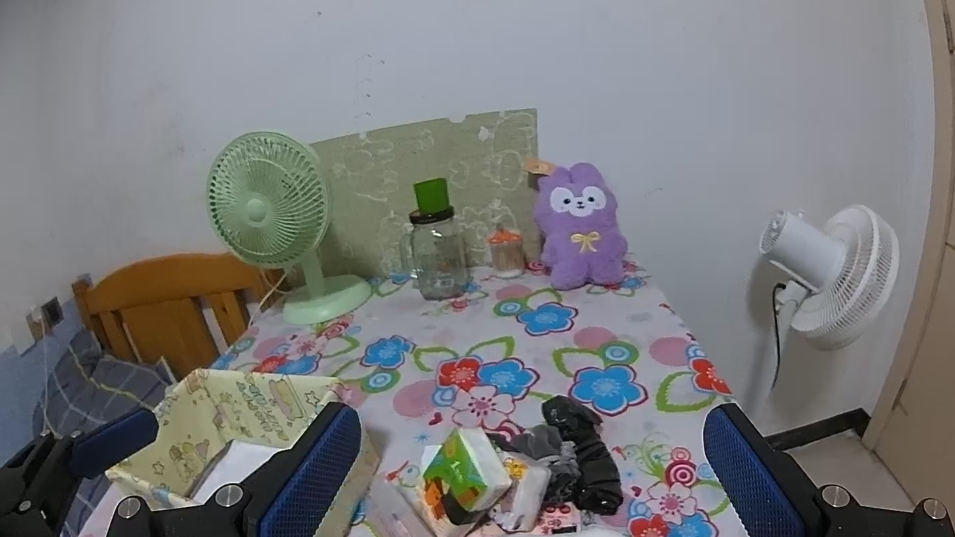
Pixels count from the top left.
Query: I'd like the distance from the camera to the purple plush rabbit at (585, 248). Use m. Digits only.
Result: 0.630
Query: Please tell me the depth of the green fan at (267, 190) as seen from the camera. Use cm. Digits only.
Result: 48.6
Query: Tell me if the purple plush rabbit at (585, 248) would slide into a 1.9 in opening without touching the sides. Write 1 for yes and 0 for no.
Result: 0
